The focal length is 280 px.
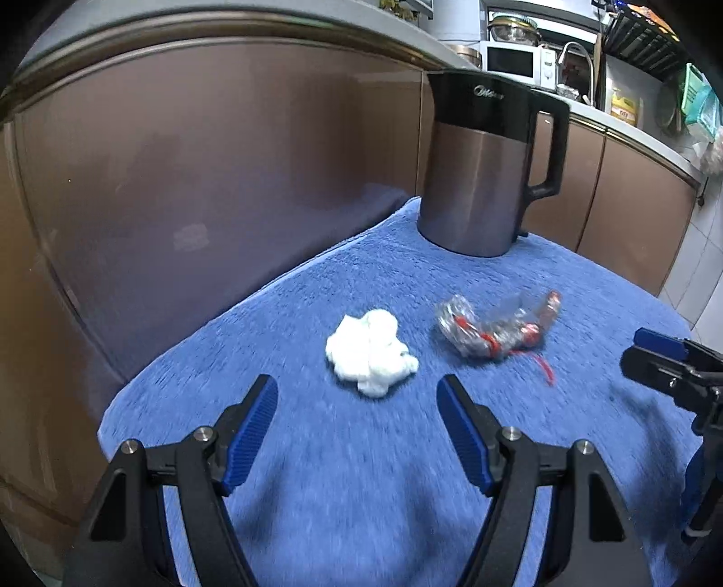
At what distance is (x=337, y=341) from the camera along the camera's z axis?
0.650ft

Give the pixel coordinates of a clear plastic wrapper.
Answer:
(492, 332)

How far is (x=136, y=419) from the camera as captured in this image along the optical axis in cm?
15.1

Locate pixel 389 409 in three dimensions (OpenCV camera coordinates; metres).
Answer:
(0.022, 0.073, 0.180)

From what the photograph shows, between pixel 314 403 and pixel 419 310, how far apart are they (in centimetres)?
13.1

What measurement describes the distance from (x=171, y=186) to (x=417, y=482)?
0.905 feet

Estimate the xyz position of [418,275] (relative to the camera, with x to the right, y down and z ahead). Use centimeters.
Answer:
(6.7, -3.1, 30.2)

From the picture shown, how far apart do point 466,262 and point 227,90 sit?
0.32 metres

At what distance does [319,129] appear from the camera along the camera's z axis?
26.5 centimetres

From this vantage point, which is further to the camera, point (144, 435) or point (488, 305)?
point (488, 305)

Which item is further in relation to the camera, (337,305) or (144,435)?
(337,305)

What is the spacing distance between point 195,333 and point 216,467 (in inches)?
8.03

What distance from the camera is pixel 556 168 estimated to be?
0.27 meters

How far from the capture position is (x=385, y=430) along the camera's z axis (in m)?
0.17

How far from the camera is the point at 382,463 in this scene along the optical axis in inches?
5.91

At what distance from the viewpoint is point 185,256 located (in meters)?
0.21

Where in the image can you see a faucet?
(591, 74)

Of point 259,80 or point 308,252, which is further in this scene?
point 308,252

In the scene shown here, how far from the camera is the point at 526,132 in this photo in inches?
9.68
